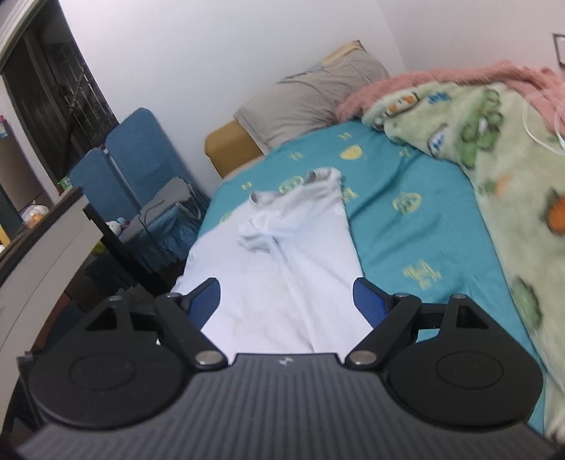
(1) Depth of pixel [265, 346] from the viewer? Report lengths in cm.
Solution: I'd estimate 36.9 cm.
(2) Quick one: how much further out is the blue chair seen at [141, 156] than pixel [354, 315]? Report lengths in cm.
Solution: About 96.8 cm further away.
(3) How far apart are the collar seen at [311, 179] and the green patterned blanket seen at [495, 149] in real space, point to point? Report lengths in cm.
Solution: Just about 40.7 cm.
